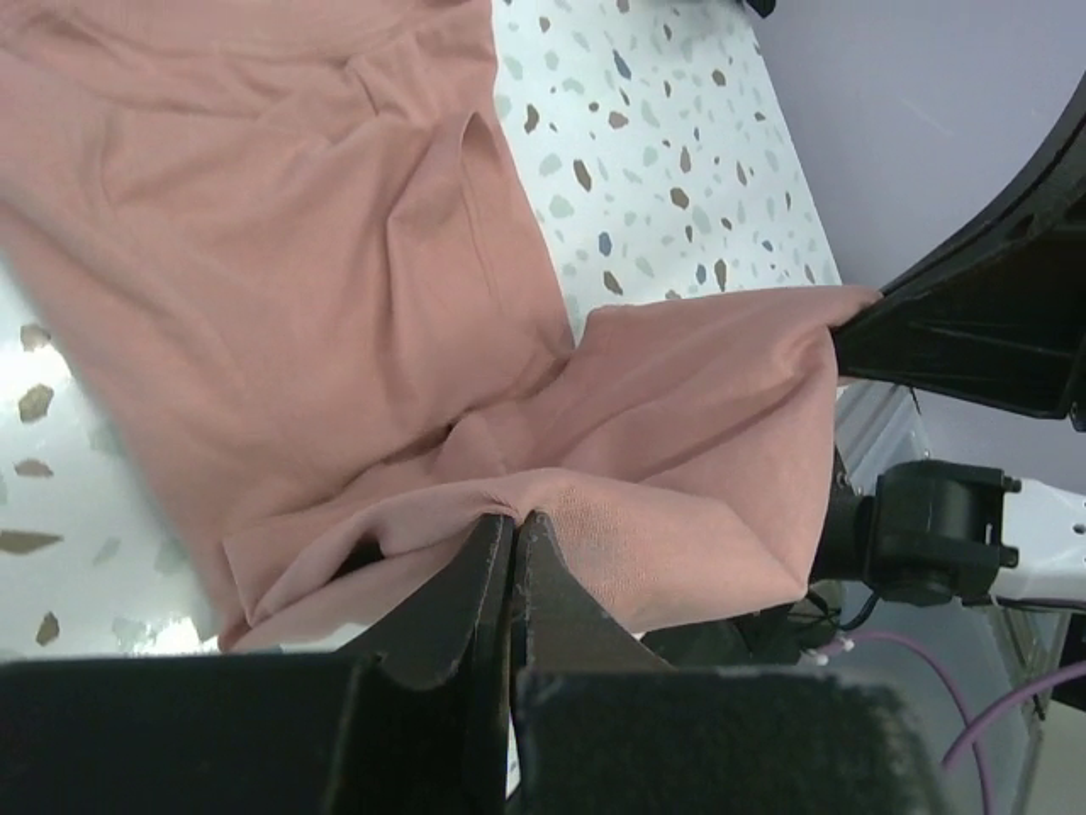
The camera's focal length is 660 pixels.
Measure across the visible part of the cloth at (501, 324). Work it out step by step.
Actual span ≈ 28.1 cm
Endpoints: (50, 324), (834, 324)
Apparent span = 834 - 50 = 784 px
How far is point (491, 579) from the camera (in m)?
0.10
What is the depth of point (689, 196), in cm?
49.5
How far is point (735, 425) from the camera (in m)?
0.22
